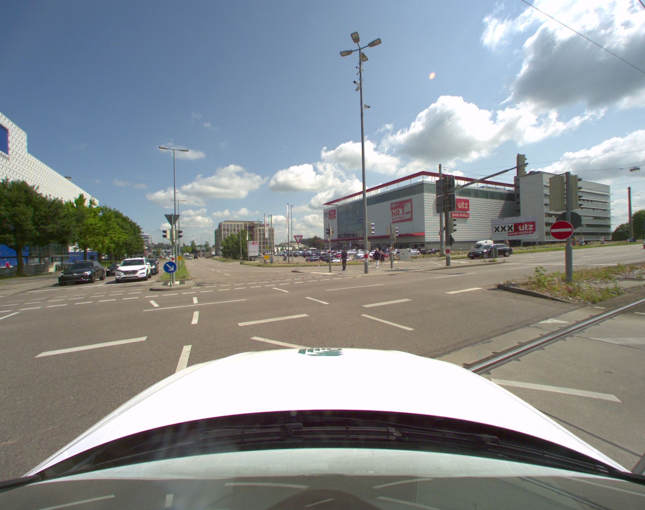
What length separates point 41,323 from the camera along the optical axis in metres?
6.67

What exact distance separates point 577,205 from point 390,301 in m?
6.95

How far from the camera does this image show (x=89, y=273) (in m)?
19.2

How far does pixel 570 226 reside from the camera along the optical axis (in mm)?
8426

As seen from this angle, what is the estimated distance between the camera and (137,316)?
7.08 metres

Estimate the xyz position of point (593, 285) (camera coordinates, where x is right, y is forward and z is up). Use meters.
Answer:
(7.71, 7.89, -0.86)

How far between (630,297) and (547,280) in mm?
1632

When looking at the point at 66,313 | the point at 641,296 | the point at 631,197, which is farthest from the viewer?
the point at 631,197

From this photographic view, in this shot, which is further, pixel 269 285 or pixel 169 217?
pixel 169 217

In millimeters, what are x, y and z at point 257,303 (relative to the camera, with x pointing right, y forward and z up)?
(-1942, 8011, -1415)

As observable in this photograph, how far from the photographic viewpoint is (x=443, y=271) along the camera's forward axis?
50.9 feet

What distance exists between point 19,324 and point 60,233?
120 feet

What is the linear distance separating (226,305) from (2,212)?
1351 inches

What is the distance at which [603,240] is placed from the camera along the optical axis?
52922 mm

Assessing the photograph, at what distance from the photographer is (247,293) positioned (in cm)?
1019

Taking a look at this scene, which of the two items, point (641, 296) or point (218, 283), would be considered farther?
point (218, 283)

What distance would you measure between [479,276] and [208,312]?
1101cm

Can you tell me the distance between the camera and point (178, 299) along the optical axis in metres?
9.95

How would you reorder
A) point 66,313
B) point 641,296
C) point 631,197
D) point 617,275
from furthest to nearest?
point 631,197 > point 617,275 > point 66,313 > point 641,296

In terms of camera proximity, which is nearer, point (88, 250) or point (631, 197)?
point (88, 250)

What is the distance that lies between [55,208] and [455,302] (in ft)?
135

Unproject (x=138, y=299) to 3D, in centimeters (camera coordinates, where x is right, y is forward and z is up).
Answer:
(-711, 1031, -166)

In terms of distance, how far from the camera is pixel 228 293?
10674 millimetres
